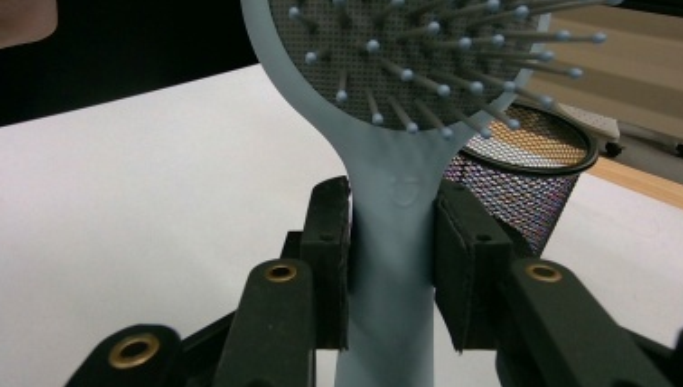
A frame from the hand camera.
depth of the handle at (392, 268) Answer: 3in
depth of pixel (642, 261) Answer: 11in
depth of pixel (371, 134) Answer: 3in
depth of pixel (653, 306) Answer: 10in
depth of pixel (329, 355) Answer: 8in
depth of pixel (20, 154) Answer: 14in
